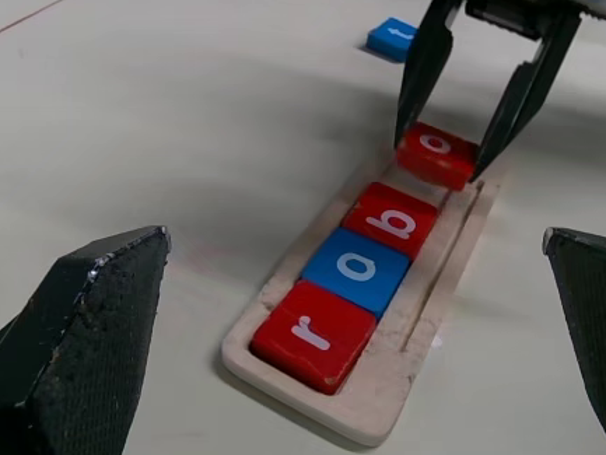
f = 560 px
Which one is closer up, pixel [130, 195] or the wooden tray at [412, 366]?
That would be the wooden tray at [412, 366].
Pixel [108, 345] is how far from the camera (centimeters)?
Roughly 7.4 cm.
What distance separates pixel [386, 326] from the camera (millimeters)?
Close to 188 mm.
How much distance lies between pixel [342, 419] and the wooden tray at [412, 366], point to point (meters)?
Roughly 0.031 m.
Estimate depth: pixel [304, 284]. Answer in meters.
Roughly 0.192 m from the viewpoint.
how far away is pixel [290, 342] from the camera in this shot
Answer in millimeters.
Estimated at 175 mm.
